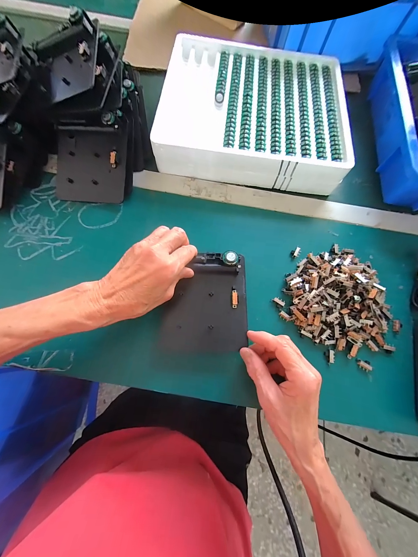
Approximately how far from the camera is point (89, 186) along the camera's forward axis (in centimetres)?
33.1

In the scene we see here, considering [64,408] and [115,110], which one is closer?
[115,110]

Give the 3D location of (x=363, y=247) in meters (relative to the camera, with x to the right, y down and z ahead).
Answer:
(0.254, -0.050, 0.337)

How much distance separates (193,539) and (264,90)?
2.247 feet

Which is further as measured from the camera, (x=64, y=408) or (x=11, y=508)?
(x=64, y=408)

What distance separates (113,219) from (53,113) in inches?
6.72

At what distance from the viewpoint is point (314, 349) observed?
0.920 feet

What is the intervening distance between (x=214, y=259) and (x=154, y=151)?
204 millimetres

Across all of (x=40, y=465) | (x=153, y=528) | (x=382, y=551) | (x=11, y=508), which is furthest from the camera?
(x=382, y=551)

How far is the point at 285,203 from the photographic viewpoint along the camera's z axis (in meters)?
0.353

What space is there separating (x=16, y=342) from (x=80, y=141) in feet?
1.025

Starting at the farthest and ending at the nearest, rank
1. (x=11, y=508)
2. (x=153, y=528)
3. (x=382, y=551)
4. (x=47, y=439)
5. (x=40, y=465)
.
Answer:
(x=382, y=551)
(x=47, y=439)
(x=40, y=465)
(x=11, y=508)
(x=153, y=528)

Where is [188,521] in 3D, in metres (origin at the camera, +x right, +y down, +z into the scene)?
(-0.027, 0.312, 0.263)

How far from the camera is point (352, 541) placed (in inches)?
7.73

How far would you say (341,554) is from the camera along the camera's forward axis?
0.195 meters

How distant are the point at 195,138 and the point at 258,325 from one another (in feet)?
1.009

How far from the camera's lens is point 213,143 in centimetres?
32.9

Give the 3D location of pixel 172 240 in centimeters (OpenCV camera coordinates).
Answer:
(-4.2, -4.3, 23.5)

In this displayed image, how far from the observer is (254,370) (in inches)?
9.24

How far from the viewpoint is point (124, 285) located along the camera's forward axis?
0.212 metres

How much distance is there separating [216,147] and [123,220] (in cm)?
18.9

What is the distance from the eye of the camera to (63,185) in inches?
13.04
